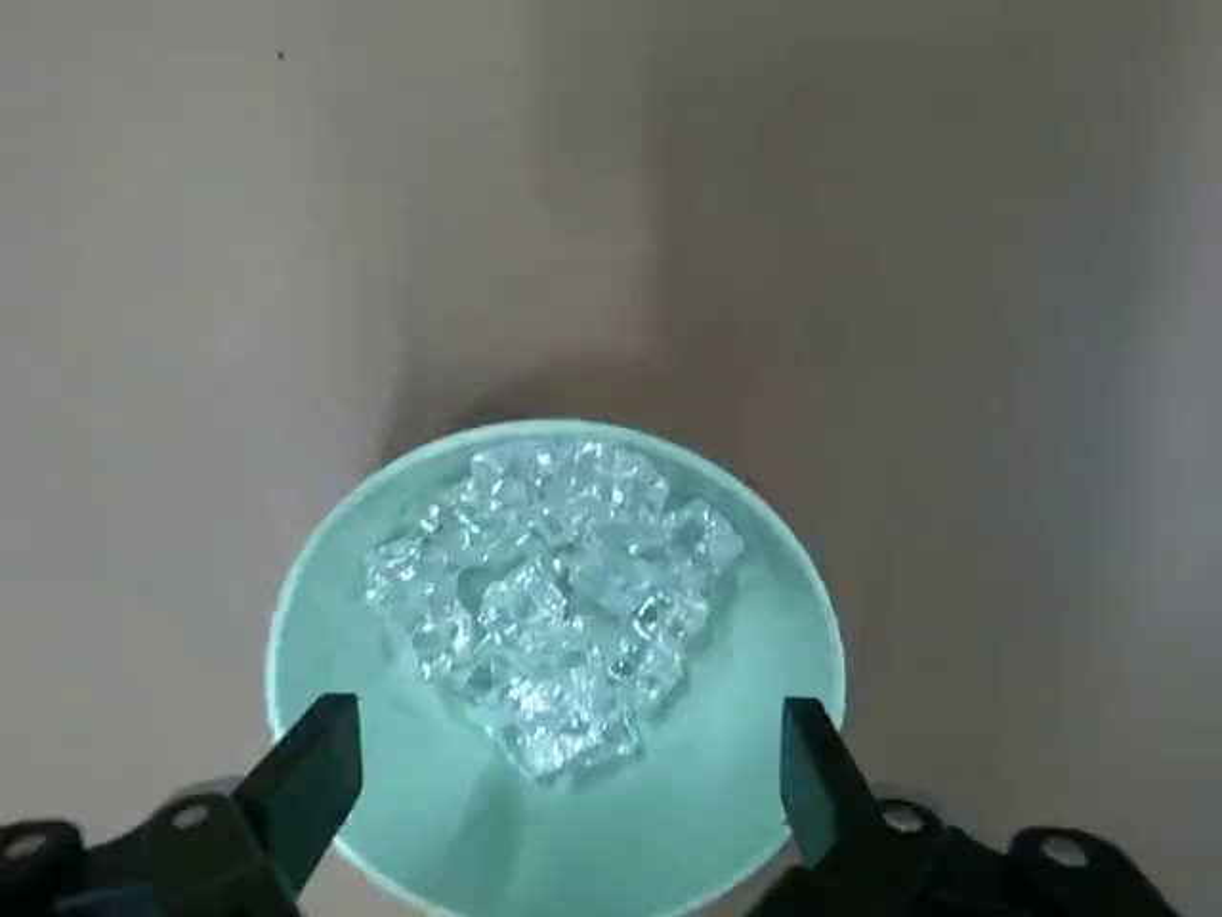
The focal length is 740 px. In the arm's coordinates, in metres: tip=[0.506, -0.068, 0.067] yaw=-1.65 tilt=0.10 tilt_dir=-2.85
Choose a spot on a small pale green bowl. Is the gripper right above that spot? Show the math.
Small pale green bowl: at (447, 830)
Spot straight below the gripper: (581, 611)
Gap right in the image ~ -0.038 m
Gap up in the image ~ -0.055 m
Image right, in the arm's axes = (cos(yaw), sin(yaw)) = (cos(-1.65), sin(-1.65)) = (-0.079, -0.997)
Image up, in the arm's axes = (-sin(yaw), cos(yaw)) = (0.997, -0.079)
Move = gap right * image right + gap up * image up = -0.038 * (-0.079, -0.997) + (-0.055) * (0.997, -0.079) = (-0.052, 0.042) m
Goal = tip + move = (0.506, -0.068) + (-0.052, 0.042) = (0.454, -0.026) m
Length of the move = sqrt((-0.052)**2 + 0.042**2) = 0.067 m
Lined up (within 0.02 m)? 0.067 >= 0.02, so no
